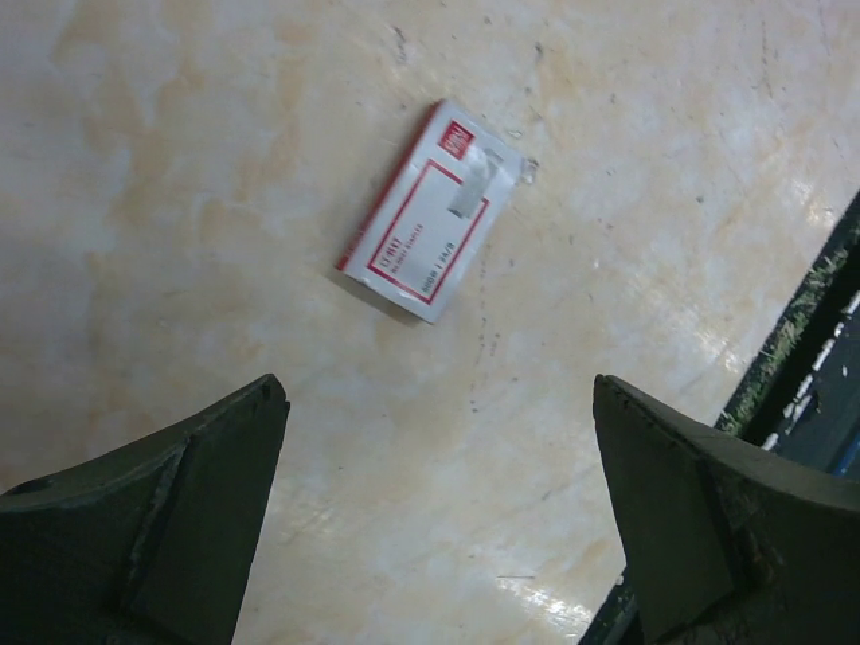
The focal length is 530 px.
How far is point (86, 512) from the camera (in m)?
0.07
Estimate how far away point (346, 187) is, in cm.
18.0
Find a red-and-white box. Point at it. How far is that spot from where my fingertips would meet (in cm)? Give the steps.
Where the fingertips would meet: pixel (440, 391), depth ≈ 14.9 cm
Red-and-white box: pixel (417, 242), depth ≈ 18.0 cm
Ahead = object depth − fingertip depth = 18.0 − 14.9 = 3.1 cm
Right of the fingertips ≈ -0.8 cm
Down from the fingertips ≈ -4.7 cm
Distance = √(ahead² + right² + down²) = √(3.1² + (-0.8)² + (-4.7)²) = 5.7 cm
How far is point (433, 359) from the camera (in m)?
0.20
